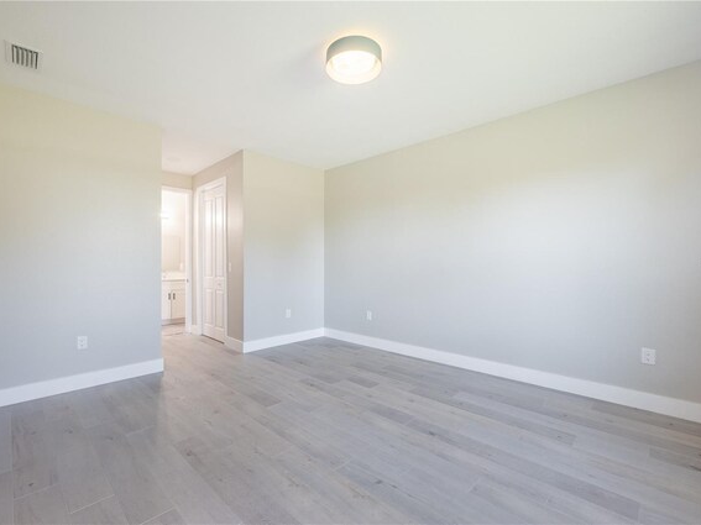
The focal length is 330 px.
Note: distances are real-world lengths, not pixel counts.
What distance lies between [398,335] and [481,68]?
3.09m

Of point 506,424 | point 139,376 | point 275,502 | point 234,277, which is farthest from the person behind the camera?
point 234,277

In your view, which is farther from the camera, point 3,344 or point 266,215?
point 266,215

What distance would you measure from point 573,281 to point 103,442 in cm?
386

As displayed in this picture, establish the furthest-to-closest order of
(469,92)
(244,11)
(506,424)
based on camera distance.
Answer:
(469,92) → (506,424) → (244,11)

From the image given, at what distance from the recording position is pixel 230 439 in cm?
224

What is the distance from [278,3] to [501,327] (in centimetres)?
332

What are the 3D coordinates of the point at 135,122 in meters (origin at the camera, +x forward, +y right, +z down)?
(3.44, -2.23, -1.45)

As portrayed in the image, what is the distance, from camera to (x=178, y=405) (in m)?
2.74

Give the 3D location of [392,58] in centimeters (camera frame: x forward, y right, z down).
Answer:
(242, 31, -149)

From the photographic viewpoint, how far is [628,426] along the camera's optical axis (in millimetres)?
2394

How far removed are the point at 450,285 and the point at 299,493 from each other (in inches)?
107

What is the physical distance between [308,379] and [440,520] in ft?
6.60

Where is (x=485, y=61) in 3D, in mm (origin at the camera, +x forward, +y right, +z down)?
(2449, 996, -1486)

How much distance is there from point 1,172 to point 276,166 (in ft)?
9.17

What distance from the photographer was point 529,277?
3246 millimetres

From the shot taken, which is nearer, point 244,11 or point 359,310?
point 244,11

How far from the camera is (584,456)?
2046mm

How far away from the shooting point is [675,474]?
1.87m

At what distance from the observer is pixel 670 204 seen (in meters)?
2.56

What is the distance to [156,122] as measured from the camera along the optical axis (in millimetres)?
3491

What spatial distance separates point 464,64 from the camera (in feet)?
8.18
